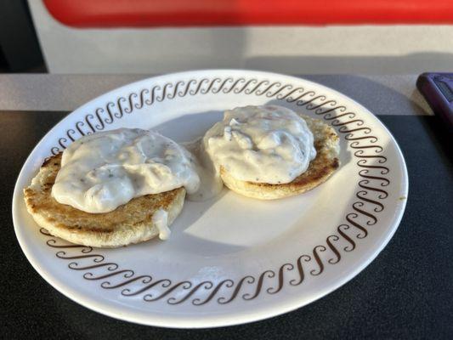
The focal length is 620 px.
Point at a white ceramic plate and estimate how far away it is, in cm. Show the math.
Pixel: (227, 226)
Edges: (23, 243), (407, 182)
Span in the image = sqrt((407 - 23)^2 + (243 - 182)^2) = 389 px
Physical span: about 23.3 cm
Distance from the camera = focal length * physical span / span in the image = 620 * 23.3 / 389 = 37.1 cm
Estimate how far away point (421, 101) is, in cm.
49.8
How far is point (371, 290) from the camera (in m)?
0.352
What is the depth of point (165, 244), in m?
0.375
